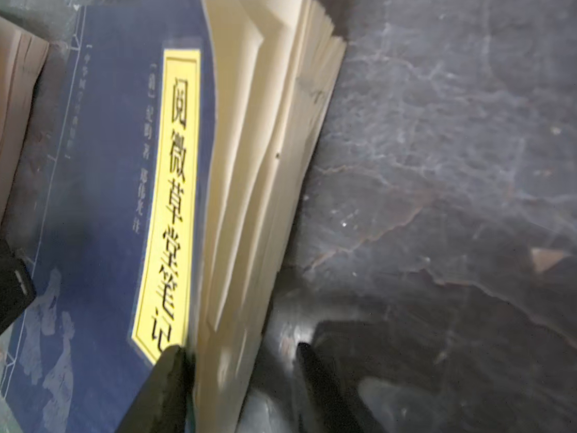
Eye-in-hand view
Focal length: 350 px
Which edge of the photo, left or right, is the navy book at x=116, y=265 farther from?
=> right
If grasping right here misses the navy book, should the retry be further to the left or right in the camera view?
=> left
